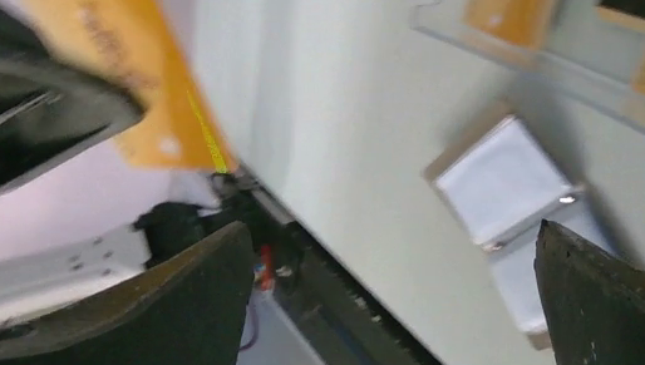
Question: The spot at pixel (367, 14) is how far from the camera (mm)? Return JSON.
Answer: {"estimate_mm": 472}

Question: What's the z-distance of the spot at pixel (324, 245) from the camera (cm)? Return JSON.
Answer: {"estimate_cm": 59.9}

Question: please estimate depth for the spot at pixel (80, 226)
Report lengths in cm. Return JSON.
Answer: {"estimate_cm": 95.1}

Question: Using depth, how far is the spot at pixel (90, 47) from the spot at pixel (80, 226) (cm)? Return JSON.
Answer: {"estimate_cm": 83.2}

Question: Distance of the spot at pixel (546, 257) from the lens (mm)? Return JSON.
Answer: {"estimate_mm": 129}

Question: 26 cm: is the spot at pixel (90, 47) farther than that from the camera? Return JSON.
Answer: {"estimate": false}

